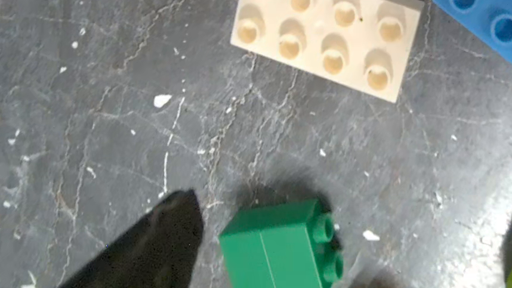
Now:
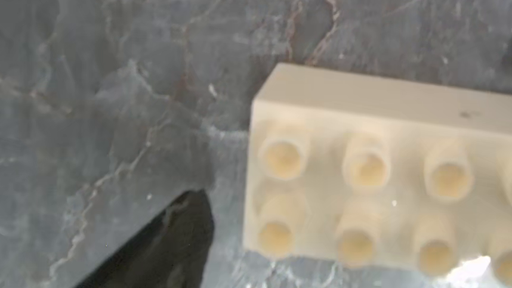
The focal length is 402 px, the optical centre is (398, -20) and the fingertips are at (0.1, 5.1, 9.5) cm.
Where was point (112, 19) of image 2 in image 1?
out of view
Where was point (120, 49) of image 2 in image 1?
out of view
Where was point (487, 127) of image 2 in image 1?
out of view
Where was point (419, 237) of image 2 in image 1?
[325, 51]
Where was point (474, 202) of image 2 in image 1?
[359, 35]
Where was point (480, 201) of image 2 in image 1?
[363, 35]
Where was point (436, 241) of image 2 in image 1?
[335, 55]
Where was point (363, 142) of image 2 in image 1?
out of view
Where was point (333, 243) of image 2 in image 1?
[278, 47]
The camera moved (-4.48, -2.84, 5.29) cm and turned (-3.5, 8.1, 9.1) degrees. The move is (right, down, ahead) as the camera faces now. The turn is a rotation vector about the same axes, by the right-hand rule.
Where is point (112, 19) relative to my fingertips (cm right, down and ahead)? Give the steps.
Same point in image 1: out of view, so can't triangulate
Estimated depth ≈ 9.4 cm
Right of the camera = (x - centre x) · depth / focal length = (112 - 398) · 9.4 / 402 = -6.7 cm
Down from the camera = (y - centre y) · depth / focal length = (19 - (-20)) · 9.4 / 402 = 0.9 cm
From the fingertips = (right, down, depth) - fingertips = (-6.7, 0.9, 9.4) - (0.1, 5.1, 9.5) = (-6.8, -4.2, -0.1) cm
Between the fingers? no
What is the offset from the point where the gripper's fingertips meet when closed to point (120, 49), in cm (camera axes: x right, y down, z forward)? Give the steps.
Same point in image 1: out of view, so can't triangulate
Estimated depth ≈ 9.6 cm
Right of the camera = (x - centre x) · depth / focal length = (120 - 398) · 9.6 / 402 = -6.6 cm
Down from the camera = (y - centre y) · depth / focal length = (49 - (-20)) · 9.6 / 402 = 1.6 cm
From the fingertips = (right, down, depth) - fingertips = (-6.6, 1.6, 9.6) - (0.1, 5.1, 9.5) = (-6.7, -3.5, 0.1) cm
Between the fingers? no
